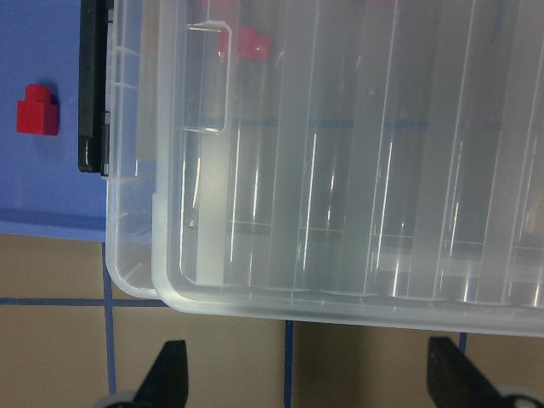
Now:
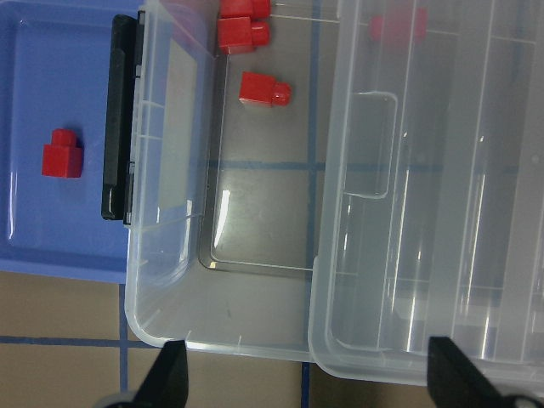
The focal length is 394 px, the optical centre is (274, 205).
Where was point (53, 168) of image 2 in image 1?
[28, 125]
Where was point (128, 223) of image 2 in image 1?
[106, 174]
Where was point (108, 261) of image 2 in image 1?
[89, 220]
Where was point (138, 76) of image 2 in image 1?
[110, 21]
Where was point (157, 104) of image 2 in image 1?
[131, 51]
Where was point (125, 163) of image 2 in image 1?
[100, 113]
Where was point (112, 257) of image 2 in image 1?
[93, 216]
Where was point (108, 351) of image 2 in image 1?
[93, 310]
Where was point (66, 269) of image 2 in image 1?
[47, 228]
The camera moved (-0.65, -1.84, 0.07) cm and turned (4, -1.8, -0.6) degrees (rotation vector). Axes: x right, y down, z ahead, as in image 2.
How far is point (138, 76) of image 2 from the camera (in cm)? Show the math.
Match in image 1: (110, 21)
Lens distortion: small
Without the rotation = (110, 21) rotated by (-4, 1.8, 0.6) degrees = (131, 54)
Shift in y = 54 - 76 = -22 px
Pixels from centre = 54 - 205 = -151 px
Depth = (focal length × move down - pixels from centre × move ahead) / shift = (394 × (-1.84) - (-151) × 0.07) / (-22) = (-724.96 - (-10.57)) / (-22) = -714.39 / (-22) = 32.5 cm
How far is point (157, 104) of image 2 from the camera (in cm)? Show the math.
Match in image 1: (131, 51)
Lens distortion: small
Without the rotation = (131, 51) rotated by (-4, 1.8, 0.6) degrees = (150, 82)
Shift in y = 82 - 104 = -22 px
Pixels from centre = 82 - 205 = -123 px
Depth = (focal length × move down - pixels from centre × move ahead) / shift = (394 × (-1.84) - (-123) × 0.07) / (-22) = (-724.96 - (-8.61)) / (-22) = -716.35 / (-22) = 32.6 cm
